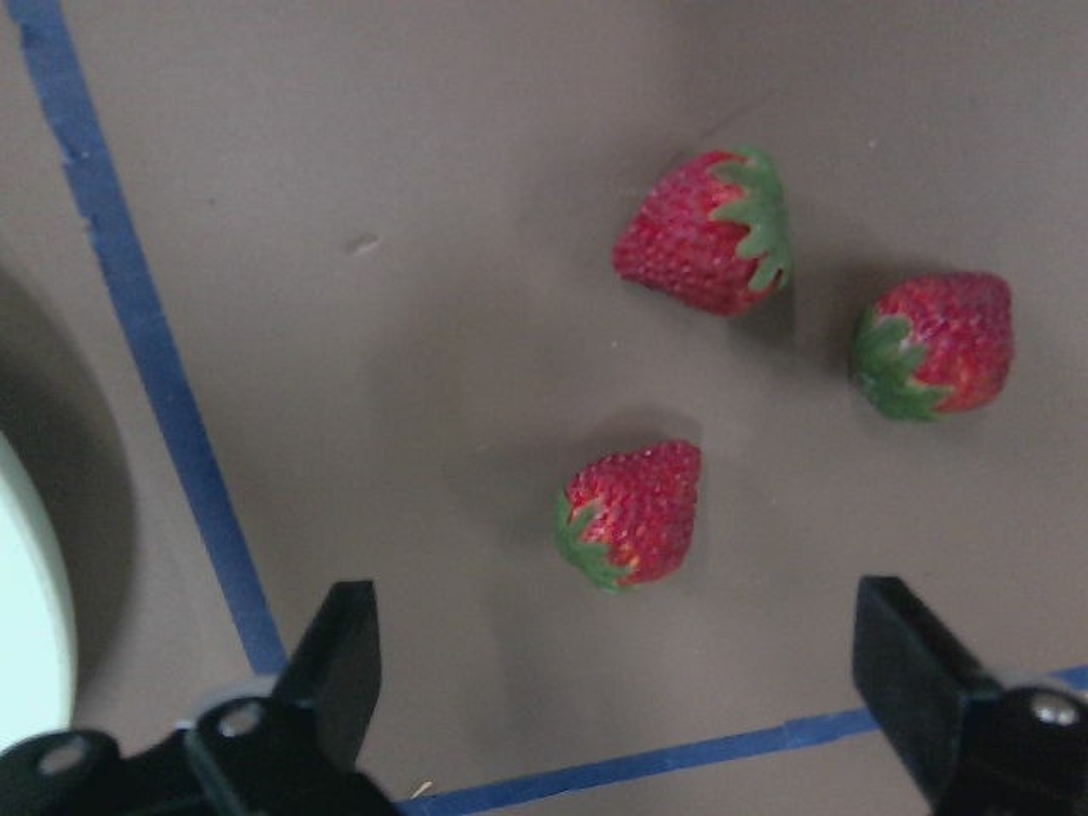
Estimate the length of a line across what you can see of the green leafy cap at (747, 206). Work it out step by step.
True size ~ 2.7 cm
Opposite edges: (741, 149), (757, 291)
Size in pixels = sqrt((757 - 741)**2 + (291 - 149)**2) = 143 px
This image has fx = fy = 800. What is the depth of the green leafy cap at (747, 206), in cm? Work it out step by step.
Depth = focal length * true size / size in pixels = 800 * 2.7 / 143 = 15.1 cm
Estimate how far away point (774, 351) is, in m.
0.188
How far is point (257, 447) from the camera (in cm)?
18.5
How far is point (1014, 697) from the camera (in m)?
0.105
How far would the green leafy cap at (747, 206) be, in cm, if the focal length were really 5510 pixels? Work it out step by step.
Depth = focal length * true size / size in pixels = 5510 * 2.7 / 143 = 104.0 cm
